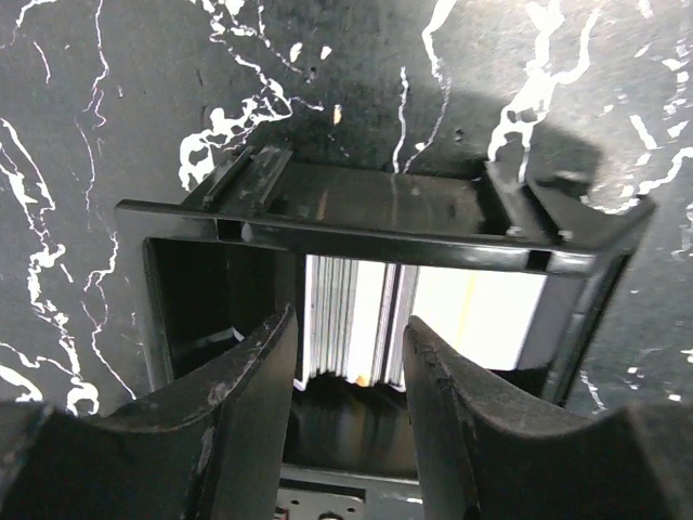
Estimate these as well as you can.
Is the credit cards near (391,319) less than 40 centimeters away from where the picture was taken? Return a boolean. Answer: true
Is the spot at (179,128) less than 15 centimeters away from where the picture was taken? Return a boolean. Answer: false
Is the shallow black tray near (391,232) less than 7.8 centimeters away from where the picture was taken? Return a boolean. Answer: false
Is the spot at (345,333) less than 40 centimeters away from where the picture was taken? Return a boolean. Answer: true
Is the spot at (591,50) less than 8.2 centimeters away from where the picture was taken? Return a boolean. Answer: false
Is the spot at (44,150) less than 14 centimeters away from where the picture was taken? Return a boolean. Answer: false
